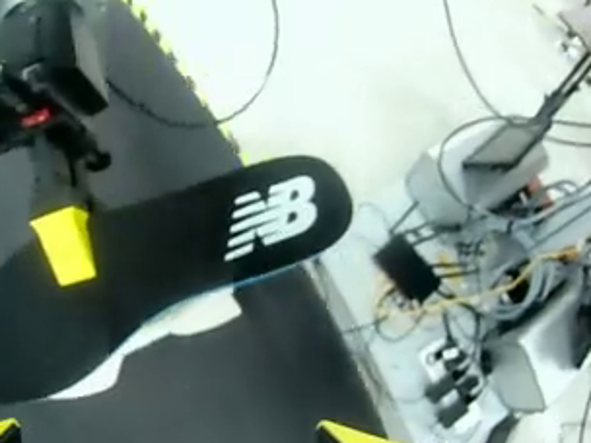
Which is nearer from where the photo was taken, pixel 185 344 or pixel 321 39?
pixel 185 344

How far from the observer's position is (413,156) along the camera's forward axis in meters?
1.459

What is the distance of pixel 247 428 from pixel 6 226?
1.401 feet

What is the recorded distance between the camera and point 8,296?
193 mm

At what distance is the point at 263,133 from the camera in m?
1.452

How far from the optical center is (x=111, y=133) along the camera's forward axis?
1.754ft

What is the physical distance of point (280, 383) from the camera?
432 mm

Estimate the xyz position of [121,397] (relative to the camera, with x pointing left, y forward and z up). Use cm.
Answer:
(19.2, 40.7, -20.2)

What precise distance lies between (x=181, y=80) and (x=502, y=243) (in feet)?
3.081

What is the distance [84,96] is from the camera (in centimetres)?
22.0

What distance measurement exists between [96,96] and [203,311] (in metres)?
0.278

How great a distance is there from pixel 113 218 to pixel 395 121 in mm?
1451

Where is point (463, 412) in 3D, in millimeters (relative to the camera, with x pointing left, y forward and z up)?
(-506, 997, -495)

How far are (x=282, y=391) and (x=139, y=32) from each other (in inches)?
23.61

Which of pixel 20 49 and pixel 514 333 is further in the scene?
pixel 514 333

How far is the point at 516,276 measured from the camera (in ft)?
3.572

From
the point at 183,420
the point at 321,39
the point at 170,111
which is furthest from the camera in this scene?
the point at 321,39

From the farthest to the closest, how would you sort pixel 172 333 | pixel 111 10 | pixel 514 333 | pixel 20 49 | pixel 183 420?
pixel 514 333 > pixel 111 10 > pixel 172 333 > pixel 183 420 > pixel 20 49

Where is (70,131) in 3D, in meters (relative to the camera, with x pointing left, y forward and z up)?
(0.125, 0.207, 0.056)

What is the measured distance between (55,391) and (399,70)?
1723mm

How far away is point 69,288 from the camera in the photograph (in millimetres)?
195

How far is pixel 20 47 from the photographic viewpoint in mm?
186

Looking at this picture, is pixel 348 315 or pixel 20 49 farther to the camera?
pixel 348 315
